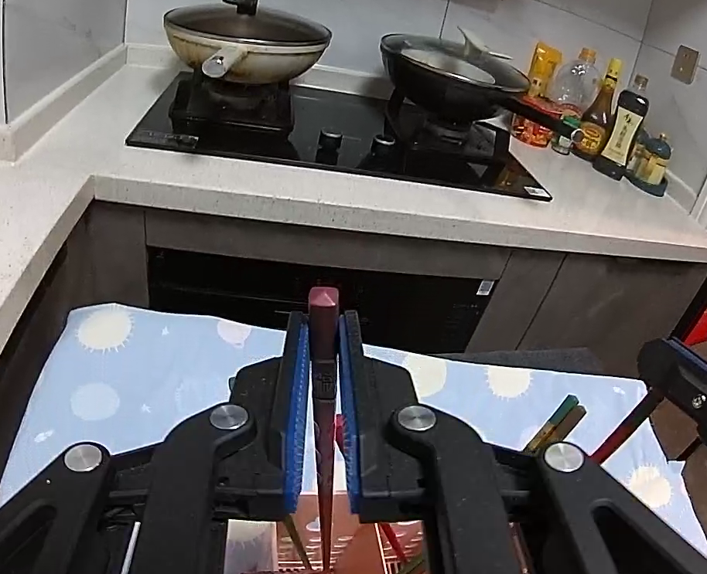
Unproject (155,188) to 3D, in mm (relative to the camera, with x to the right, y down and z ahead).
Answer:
(-275, -131, 609)

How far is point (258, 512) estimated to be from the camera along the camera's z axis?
71mm

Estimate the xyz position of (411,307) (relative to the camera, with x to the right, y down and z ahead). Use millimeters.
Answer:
(103, 38, 836)

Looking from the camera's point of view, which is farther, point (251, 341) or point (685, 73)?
point (685, 73)

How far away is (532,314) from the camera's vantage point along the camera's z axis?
0.901m

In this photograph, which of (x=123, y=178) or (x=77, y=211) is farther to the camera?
(x=123, y=178)

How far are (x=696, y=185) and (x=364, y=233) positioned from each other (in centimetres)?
92.7

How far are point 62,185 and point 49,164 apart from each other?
0.071 m

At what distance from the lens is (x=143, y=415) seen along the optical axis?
1.302 feet

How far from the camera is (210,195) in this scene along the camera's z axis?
628 mm

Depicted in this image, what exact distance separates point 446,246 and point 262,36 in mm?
470

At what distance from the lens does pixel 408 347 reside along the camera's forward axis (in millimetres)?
906

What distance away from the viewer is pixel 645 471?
0.459 metres

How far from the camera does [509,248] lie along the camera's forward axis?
2.549ft

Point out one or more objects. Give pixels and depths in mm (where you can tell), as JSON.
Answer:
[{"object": "black hob", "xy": [344, 147], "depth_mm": 817}, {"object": "blue dotted cloth", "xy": [137, 395], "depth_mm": 409}, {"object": "dark red chopstick", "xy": [323, 418]}]

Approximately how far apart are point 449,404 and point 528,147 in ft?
2.711

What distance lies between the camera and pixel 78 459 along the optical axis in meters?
0.065

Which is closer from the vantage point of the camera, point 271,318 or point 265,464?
point 265,464
